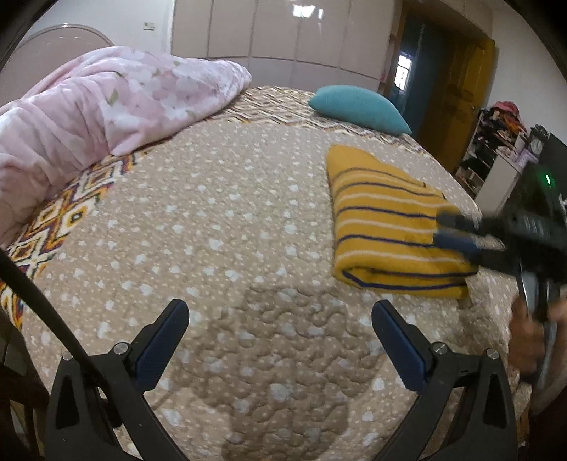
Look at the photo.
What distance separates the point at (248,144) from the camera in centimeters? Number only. 46.2
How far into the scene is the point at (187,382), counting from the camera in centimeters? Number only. 13.3
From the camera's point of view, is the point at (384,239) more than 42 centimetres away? No
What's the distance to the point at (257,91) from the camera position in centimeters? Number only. 104.8
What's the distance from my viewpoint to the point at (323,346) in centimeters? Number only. 17.5
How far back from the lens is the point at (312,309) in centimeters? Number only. 20.1
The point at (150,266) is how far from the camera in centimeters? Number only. 20.9
